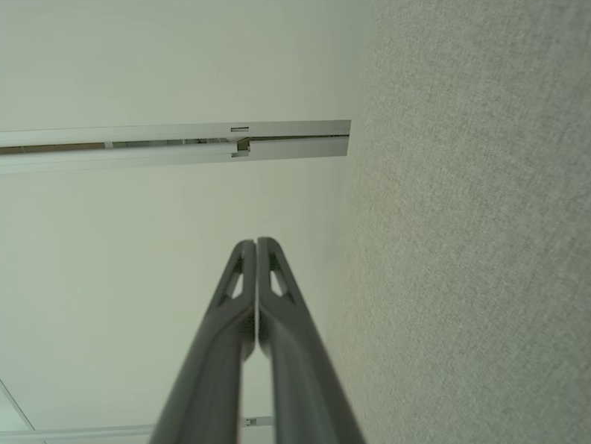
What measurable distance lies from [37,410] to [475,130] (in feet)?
4.534

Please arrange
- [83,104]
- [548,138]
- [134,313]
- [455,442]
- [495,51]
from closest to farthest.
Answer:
[548,138], [495,51], [455,442], [83,104], [134,313]

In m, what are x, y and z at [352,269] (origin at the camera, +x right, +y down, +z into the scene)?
(0.060, 0.050, 0.406)

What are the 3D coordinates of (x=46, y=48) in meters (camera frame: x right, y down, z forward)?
(-0.427, -0.300, 0.576)

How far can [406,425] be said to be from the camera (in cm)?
29.4

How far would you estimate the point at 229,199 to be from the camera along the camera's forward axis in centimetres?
78.7

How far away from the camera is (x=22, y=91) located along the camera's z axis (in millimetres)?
602

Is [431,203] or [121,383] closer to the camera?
[431,203]

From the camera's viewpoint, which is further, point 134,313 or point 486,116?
point 134,313

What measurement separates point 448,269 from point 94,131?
665mm

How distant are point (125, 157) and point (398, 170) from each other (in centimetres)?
57.6

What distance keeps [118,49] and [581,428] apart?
0.717 metres

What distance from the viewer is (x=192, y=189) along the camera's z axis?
0.757 meters

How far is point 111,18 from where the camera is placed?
0.573 meters

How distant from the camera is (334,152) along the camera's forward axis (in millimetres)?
775

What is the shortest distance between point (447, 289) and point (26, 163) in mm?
744

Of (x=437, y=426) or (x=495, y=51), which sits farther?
(x=437, y=426)

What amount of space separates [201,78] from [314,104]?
0.216m

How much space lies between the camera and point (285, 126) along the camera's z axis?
0.726 m

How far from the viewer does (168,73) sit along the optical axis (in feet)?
2.080

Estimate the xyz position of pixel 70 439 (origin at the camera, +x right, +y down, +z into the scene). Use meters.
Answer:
(-0.755, 0.737, 1.141)

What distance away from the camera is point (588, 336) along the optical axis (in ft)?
0.502

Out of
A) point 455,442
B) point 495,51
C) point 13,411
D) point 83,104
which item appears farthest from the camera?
point 13,411
